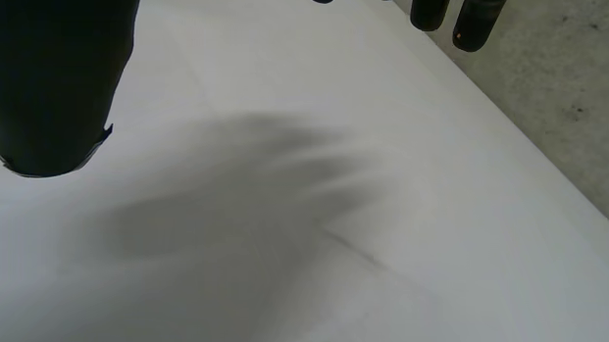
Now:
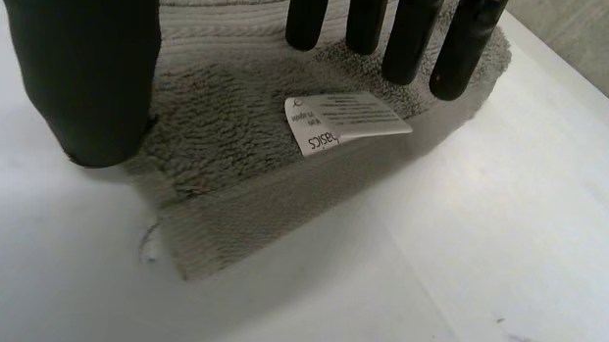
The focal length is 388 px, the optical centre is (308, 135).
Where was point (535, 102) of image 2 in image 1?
[410, 96]
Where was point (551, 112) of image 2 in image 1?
[422, 104]
